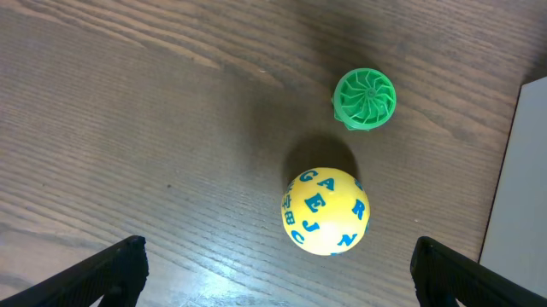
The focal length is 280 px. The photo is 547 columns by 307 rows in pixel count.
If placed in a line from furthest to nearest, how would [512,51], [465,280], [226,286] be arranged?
[512,51] → [226,286] → [465,280]

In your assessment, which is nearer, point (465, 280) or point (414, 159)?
point (465, 280)

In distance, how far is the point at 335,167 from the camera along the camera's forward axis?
25.0cm

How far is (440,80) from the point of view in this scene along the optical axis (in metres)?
0.258

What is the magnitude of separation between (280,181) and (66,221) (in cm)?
19.4

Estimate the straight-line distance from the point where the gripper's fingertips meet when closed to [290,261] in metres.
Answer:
0.159

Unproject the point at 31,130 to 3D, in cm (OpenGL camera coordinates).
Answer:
(-22.3, 2.1, -25.0)

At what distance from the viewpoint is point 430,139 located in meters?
0.253

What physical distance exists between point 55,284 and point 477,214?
0.297 m

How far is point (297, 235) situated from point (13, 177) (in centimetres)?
25.8

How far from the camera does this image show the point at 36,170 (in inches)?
9.73

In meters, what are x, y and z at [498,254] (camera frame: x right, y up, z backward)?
(0.184, -0.083, -0.227)

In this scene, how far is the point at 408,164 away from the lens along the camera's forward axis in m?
0.251

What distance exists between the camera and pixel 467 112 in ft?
0.838

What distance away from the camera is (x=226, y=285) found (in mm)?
240

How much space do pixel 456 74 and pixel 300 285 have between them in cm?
24.1

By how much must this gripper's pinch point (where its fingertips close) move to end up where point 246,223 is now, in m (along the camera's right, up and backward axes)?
(-0.025, -0.027, -0.150)

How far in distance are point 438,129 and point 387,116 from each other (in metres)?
0.063

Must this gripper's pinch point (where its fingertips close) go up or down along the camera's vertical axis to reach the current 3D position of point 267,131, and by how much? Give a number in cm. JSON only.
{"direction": "up", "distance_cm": 5.4}

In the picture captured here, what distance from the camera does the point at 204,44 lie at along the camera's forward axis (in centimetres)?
25.9

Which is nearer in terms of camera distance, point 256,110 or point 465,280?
point 465,280

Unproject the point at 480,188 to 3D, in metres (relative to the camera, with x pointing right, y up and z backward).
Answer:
(0.186, -0.032, -0.249)

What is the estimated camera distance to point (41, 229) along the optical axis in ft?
0.796

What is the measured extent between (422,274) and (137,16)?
0.301 metres

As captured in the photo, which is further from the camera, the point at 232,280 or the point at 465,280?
the point at 232,280

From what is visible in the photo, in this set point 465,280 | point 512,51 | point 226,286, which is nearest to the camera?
point 465,280

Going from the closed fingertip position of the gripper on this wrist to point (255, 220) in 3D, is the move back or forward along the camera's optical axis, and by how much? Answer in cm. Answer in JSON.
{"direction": "forward", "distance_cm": 15.0}
